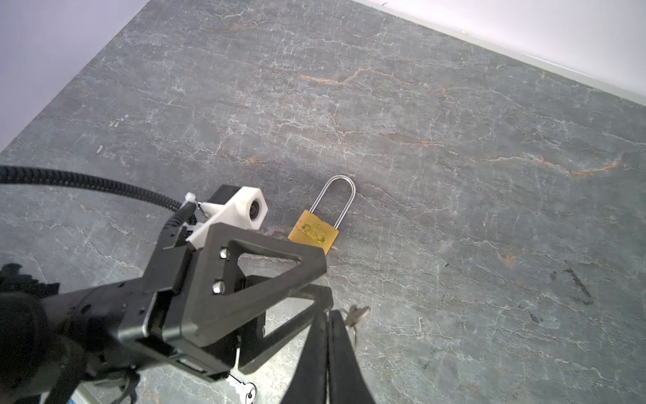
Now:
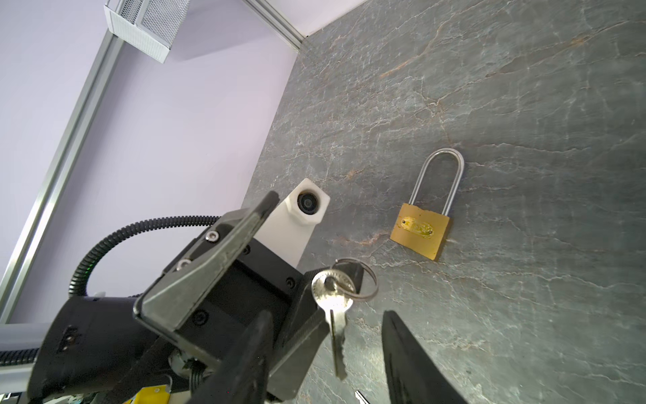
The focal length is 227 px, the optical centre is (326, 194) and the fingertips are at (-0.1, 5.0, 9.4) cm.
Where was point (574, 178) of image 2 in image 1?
[406, 224]
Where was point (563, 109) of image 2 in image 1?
[410, 180]
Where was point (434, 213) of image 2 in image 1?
[329, 225]
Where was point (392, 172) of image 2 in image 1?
[296, 177]
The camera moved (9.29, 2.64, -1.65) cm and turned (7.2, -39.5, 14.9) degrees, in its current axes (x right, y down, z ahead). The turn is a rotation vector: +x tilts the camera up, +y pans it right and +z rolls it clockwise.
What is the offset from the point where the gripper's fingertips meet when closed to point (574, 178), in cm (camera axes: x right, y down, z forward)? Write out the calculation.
In image 1: (406, 224)
Lens distortion: small
Without the rotation = (406, 224) rotated by (-7.2, 39.5, -14.9) degrees = (729, 219)
Shift in x = 729 - 574 = 155 px
Pixels from centre = 729 - 326 = 403 px
Depth = (focal length * move right - pixels from centre * move ahead) / shift = (227 * 9.29 - 403 * (-1.65)) / 155 = (2108.83 - (-664.95)) / 155 = 2773.78 / 155 = 17.9 cm
Right of the camera = (x - centre x) * depth / focal length = (574 - 326) * 17.9 / 227 = 19.6 cm
Down from the camera = (y - centre y) * depth / focal length = (178 - 194) * 17.9 / 227 = -1.3 cm
Offset = (right, down, depth) - fingertips = (19.6, -1.3, 17.9) - (-0.1, 5.0, 9.4) = (19.7, -6.3, 8.5) cm
Is that point where the fingertips would close? no
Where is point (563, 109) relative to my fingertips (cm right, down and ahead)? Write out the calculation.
In image 1: (410, 180)
Lens distortion: small
Without the rotation = (410, 180) rotated by (-7.2, 39.5, -14.9) degrees = (698, 139)
Shift in x = 698 - 563 = 135 px
Pixels from centre = 698 - 326 = 372 px
Depth = (focal length * move right - pixels from centre * move ahead) / shift = (227 * 9.29 - 372 * (-1.65)) / 135 = (2108.83 - (-613.8)) / 135 = 2722.63 / 135 = 20.2 cm
Right of the camera ≈ 21.2 cm
Down from the camera ≈ -7.0 cm
Offset = (right, down, depth) - fingertips = (21.2, -7.0, 20.2) - (-0.1, 5.0, 9.4) = (21.3, -12.0, 10.8) cm
Is that point where the fingertips would close? no
